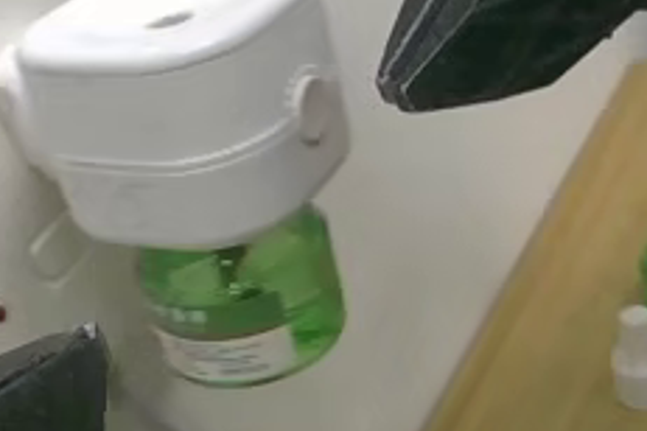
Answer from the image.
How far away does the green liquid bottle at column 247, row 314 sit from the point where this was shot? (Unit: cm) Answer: 22.7
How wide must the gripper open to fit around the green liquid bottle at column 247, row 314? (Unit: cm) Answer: 4.0
